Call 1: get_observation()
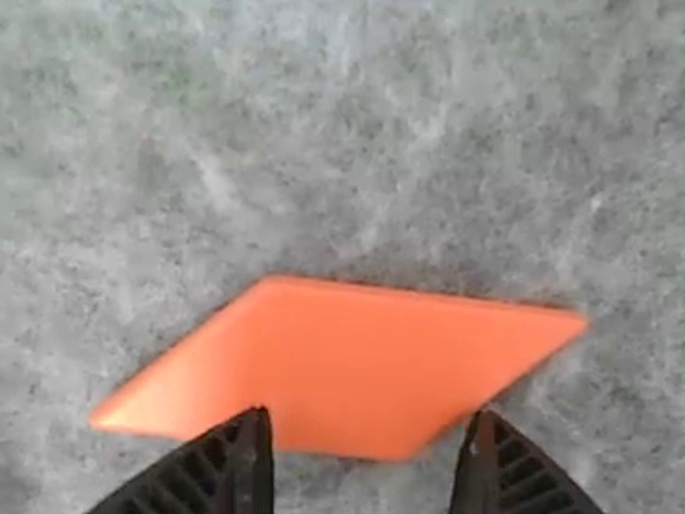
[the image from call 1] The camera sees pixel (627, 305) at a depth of 13cm.
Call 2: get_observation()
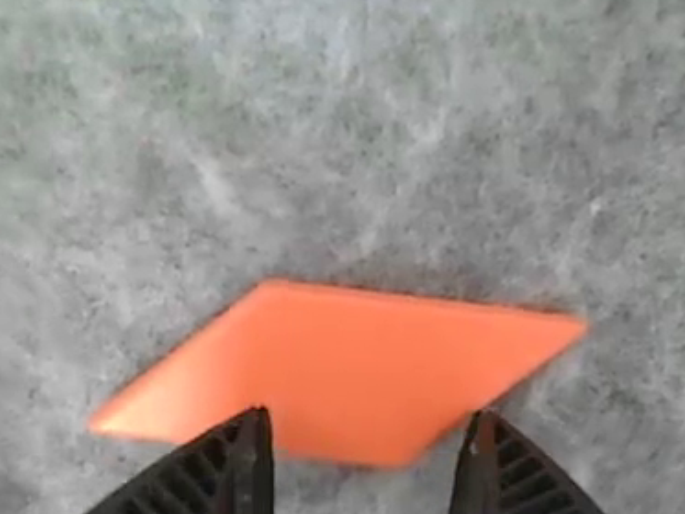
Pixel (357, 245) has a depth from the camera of 13cm.
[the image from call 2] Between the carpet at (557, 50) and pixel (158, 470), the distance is 8cm.
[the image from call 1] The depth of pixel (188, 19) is 12cm.
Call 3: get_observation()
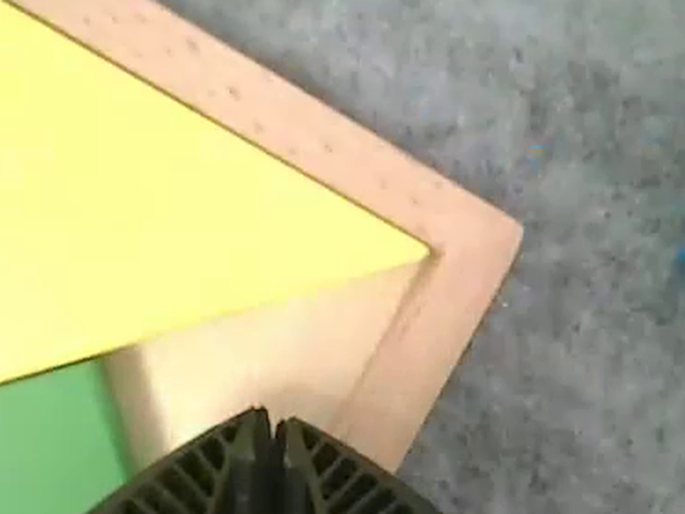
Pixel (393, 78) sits 13cm from the camera.
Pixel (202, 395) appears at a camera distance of 13cm.
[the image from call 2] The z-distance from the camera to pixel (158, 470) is 10cm.
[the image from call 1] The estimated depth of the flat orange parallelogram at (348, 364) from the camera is 12cm.
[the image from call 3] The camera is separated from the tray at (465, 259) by 13cm.
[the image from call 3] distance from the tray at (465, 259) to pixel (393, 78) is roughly 3cm
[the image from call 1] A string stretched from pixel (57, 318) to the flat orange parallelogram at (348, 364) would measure 5cm.
